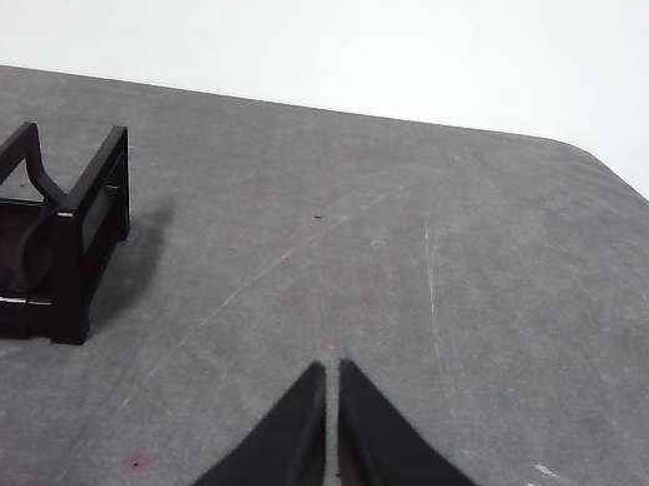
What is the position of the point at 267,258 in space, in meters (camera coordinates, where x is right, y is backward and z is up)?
(-0.040, -0.400, -0.011)

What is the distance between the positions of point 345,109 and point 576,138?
0.313 m

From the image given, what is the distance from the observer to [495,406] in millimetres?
309

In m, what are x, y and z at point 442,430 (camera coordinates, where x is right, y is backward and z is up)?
(0.060, -0.288, -0.096)

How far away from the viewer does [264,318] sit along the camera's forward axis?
1.123ft

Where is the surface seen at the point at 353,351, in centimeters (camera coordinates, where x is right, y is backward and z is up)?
(1.7, -32.9, -6.3)

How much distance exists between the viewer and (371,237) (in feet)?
1.482

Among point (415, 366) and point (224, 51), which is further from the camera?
point (224, 51)

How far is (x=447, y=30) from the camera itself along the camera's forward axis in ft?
2.238

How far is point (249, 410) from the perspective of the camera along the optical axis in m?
0.279

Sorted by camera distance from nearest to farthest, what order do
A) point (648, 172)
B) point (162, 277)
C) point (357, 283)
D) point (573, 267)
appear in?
1. point (162, 277)
2. point (357, 283)
3. point (573, 267)
4. point (648, 172)

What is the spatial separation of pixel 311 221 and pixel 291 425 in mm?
370

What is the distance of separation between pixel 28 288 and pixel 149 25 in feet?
1.521

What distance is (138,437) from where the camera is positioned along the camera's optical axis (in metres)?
0.256

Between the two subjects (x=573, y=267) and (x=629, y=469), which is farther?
(x=573, y=267)

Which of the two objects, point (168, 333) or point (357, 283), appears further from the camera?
point (357, 283)

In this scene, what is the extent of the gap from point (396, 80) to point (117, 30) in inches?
13.30

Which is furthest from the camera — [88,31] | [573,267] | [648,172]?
[648,172]

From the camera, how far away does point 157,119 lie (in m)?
0.593

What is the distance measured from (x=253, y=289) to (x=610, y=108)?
0.594 m

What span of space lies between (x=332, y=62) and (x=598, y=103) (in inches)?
13.70

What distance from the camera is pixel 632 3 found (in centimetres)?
67.0

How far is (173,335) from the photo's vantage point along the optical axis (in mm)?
318
